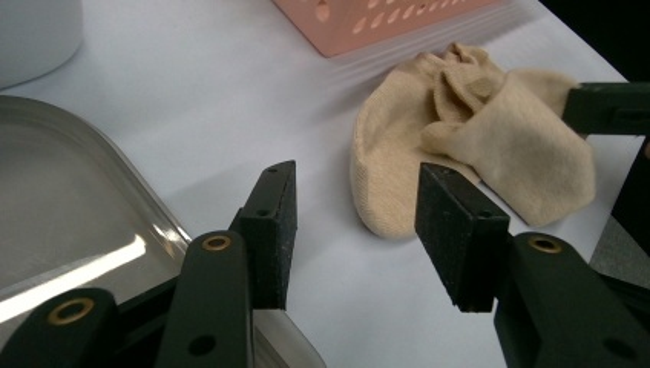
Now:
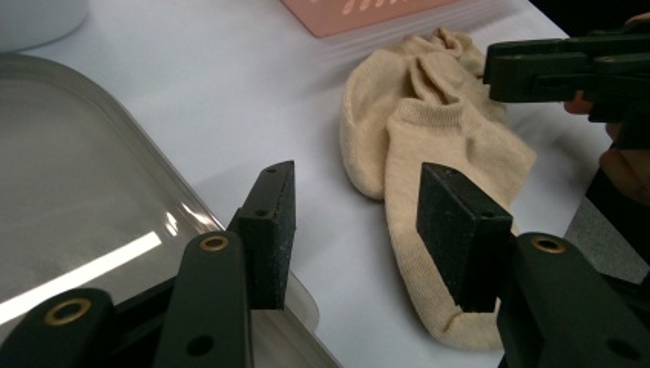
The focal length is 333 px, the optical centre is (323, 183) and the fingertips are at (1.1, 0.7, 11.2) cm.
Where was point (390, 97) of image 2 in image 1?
[403, 122]
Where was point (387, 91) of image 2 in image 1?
[400, 115]
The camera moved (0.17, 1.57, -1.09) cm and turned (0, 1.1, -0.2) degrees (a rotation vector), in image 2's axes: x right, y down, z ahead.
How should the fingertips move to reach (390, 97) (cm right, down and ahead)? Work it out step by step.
Match in image 1: (403, 122)
Lens distortion: small
Without the rotation = (403, 122) rotated by (0, -1.1, 0.2) degrees = (396, 123)
Shift in y = 123 - 97 = 26 px
Pixels from centre = 123 - 183 = -60 px
Depth = (focal length * move down - pixels from centre * move ahead) / shift = (333 * 1.57 - (-60) * (-1.09)) / 26 = (522.81 - 65.4) / 26 = 457.41 / 26 = 17.6 cm
Right of the camera = (x - centre x) * depth / focal length = (390 - 323) * 17.6 / 333 = 3.5 cm
Down from the camera = (y - centre y) * depth / focal length = (97 - 183) * 17.6 / 333 = -4.5 cm
Offset = (right, down, depth) - fingertips = (3.5, -4.5, 17.6) - (1.1, 0.7, 11.2) = (2.4, -5.2, 6.4) cm
Would the fingertips close on that exact spot? no
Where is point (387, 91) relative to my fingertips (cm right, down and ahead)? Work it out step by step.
Match in image 1: (400, 115)
Lens distortion: small
Without the rotation = (400, 115) rotated by (0, -1.1, 0.2) degrees = (394, 116)
Shift in y = 116 - 91 = 25 px
Pixels from centre = 116 - 183 = -67 px
Depth = (focal length * move down - pixels from centre * move ahead) / shift = (333 * 1.57 - (-67) * (-1.09)) / 25 = (522.81 - 73.03) / 25 = 449.78 / 25 = 18.0 cm
Right of the camera = (x - centre x) * depth / focal length = (387 - 323) * 18.0 / 333 = 3.5 cm
Down from the camera = (y - centre y) * depth / focal length = (91 - 183) * 18.0 / 333 = -5.0 cm
Offset = (right, down, depth) - fingertips = (3.5, -5.0, 18.0) - (1.1, 0.7, 11.2) = (2.4, -5.7, 6.8) cm
Would the fingertips close on that exact spot? no
